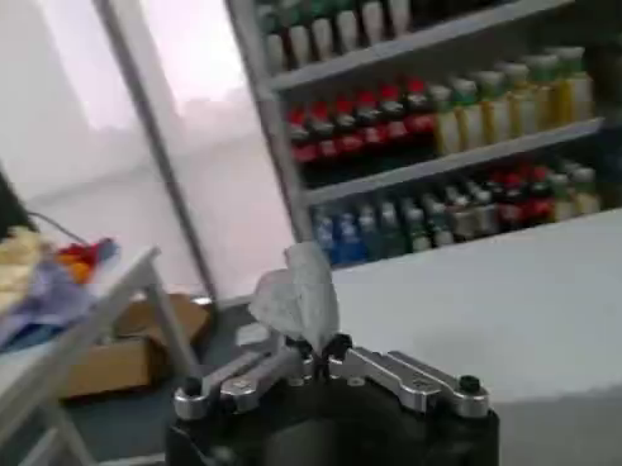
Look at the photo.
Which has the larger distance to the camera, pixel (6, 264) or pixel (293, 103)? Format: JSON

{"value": "pixel (293, 103)"}

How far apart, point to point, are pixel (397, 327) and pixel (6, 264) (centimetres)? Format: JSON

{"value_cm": 75}

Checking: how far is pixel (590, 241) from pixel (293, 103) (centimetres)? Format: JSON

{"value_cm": 124}

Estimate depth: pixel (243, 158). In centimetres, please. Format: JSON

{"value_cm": 194}

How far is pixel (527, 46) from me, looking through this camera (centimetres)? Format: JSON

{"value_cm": 149}

